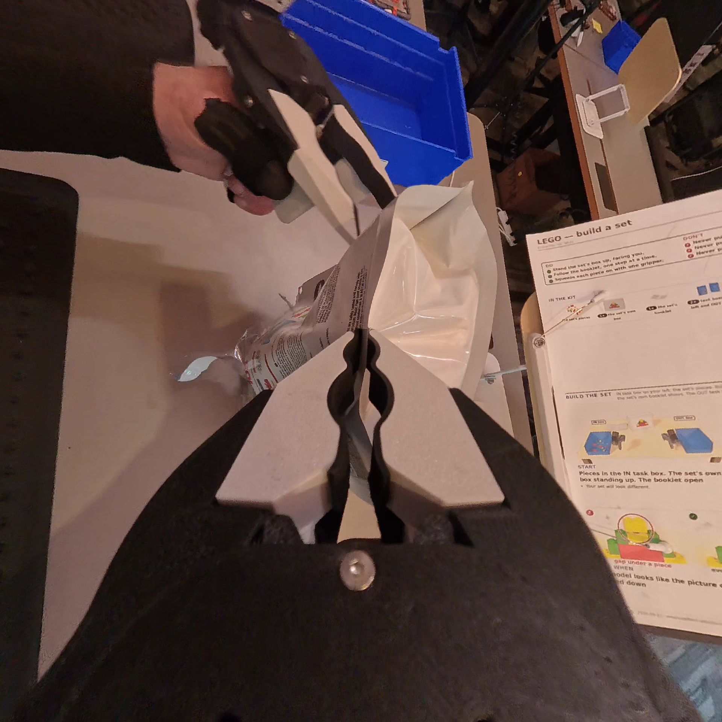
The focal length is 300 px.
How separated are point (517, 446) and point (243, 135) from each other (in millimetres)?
233

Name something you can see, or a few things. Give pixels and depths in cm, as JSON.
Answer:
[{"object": "blue bin", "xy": [390, 97], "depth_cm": 57.5}, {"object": "instruction sheet", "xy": [625, 390], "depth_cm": 33.0}, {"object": "black case", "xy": [31, 351], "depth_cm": 29.5}, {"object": "grey table", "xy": [137, 273], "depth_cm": 35.9}, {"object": "small foil scrap", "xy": [195, 369], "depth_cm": 36.3}]

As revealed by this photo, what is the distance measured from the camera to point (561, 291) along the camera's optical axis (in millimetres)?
364

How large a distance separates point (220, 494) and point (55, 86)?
0.917 feet

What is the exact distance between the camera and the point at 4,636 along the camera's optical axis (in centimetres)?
25.5

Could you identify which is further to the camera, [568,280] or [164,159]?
[568,280]

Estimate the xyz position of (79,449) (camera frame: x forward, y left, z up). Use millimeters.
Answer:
(311, 289, -91)

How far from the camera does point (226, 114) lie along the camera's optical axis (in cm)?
19.0

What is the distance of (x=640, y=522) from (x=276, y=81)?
500 mm

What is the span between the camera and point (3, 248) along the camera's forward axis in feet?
0.985

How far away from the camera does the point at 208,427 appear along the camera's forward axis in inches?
14.19

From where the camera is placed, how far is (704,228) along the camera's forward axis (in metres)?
0.325

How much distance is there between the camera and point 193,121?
19.2cm

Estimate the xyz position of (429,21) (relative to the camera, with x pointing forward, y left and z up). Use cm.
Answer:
(218.0, -49.1, 244.5)

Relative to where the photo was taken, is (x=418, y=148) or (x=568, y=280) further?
(x=418, y=148)

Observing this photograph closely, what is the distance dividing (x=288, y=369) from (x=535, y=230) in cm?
258.1

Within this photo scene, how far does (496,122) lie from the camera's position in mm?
2353

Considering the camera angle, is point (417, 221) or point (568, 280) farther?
point (568, 280)
